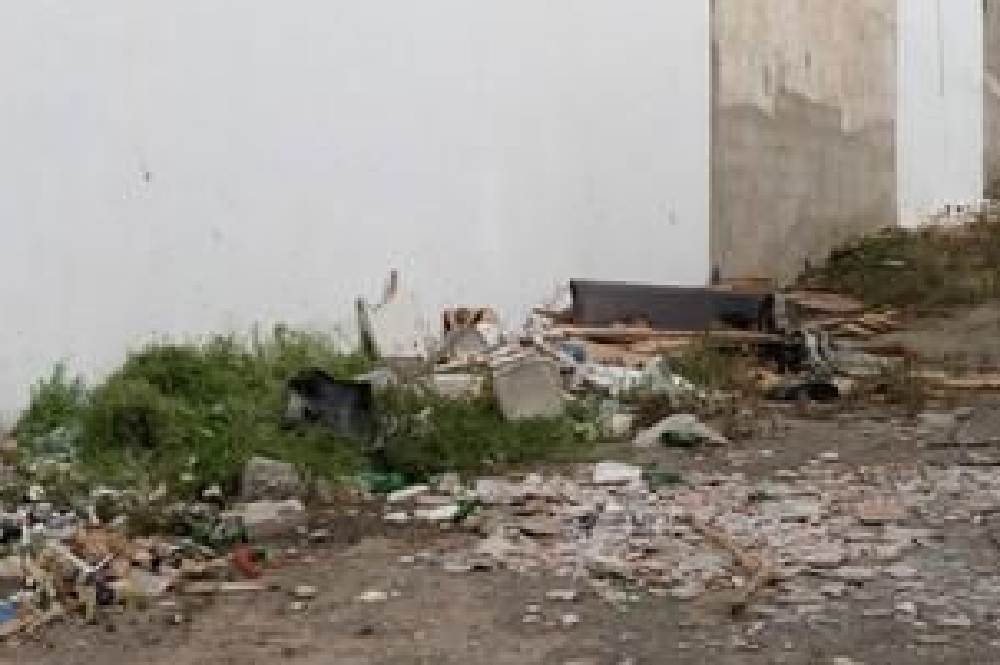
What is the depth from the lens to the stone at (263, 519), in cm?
586.3
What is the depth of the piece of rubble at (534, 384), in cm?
764.8
